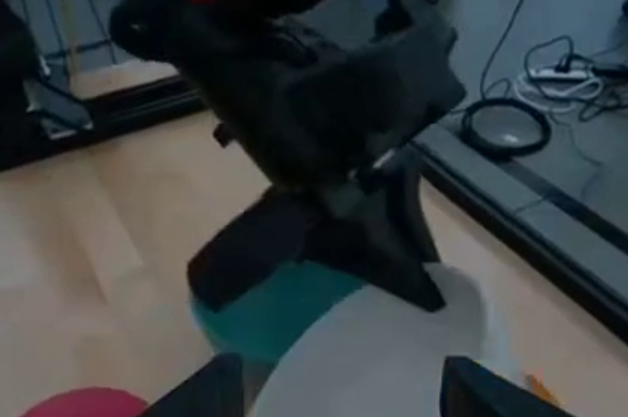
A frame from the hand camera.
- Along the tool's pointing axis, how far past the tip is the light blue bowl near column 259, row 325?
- Approx. 11.3in
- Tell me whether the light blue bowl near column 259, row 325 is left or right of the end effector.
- Left
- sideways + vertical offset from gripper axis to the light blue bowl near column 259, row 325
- Left 1.0in and down 4.8in
